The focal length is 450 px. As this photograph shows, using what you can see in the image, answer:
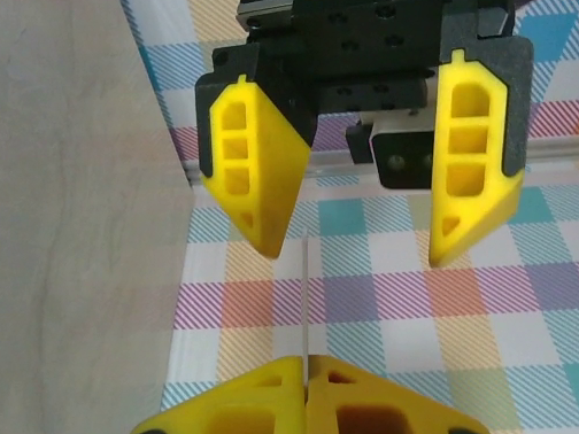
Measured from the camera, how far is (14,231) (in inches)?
14.63

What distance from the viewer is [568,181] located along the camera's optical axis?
2.888 ft

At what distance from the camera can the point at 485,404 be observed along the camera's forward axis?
640mm

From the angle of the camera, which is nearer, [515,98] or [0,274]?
[515,98]

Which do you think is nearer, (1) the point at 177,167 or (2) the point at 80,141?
(2) the point at 80,141

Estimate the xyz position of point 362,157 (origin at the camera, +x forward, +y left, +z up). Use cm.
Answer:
(24.0, -3.9, 3.2)

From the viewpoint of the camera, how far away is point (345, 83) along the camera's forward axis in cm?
19.1

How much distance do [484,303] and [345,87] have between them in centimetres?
65.0

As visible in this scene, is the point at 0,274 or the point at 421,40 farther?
the point at 0,274

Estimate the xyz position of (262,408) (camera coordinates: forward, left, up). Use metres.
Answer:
(0.072, 0.004, -0.030)

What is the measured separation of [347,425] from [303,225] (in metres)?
0.796

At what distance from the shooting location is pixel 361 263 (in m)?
0.808

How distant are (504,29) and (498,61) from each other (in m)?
0.010

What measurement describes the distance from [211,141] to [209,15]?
0.613m

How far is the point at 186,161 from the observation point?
0.947m

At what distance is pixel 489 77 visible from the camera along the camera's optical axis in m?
0.127

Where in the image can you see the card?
(305, 299)

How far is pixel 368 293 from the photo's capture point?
2.526 feet
